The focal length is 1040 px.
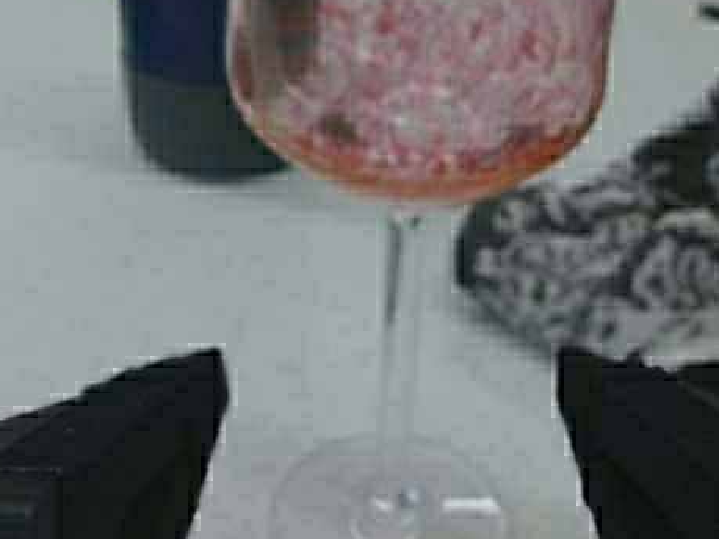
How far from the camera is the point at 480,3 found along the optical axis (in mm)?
186

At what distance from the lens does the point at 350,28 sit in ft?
0.621

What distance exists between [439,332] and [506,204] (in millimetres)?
54

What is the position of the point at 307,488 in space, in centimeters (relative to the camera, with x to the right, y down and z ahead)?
(-1.6, 6.8, 32.0)

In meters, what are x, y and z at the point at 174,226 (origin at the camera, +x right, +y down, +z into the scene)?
(-0.079, -0.018, 0.448)

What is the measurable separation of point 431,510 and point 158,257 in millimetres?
175

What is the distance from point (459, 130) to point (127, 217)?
0.938 ft

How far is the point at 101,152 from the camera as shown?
0.504 metres

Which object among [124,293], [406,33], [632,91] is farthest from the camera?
[632,91]

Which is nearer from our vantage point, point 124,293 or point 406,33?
point 406,33

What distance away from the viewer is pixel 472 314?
0.396 meters

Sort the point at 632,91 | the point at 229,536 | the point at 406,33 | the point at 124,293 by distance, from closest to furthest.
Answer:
1. the point at 406,33
2. the point at 229,536
3. the point at 124,293
4. the point at 632,91

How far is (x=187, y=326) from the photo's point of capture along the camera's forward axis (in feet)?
1.278

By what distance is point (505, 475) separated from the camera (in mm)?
325

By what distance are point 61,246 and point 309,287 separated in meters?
0.108

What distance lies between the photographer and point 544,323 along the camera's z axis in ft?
1.193

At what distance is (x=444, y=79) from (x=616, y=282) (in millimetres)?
181

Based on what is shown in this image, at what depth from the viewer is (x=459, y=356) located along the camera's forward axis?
374 millimetres

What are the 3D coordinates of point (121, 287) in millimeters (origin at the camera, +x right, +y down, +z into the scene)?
(-93, 7, 411)

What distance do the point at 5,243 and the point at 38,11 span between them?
0.270 meters

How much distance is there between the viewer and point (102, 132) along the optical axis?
0.521m

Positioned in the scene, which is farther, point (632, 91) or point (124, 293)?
point (632, 91)

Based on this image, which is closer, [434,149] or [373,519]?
[434,149]
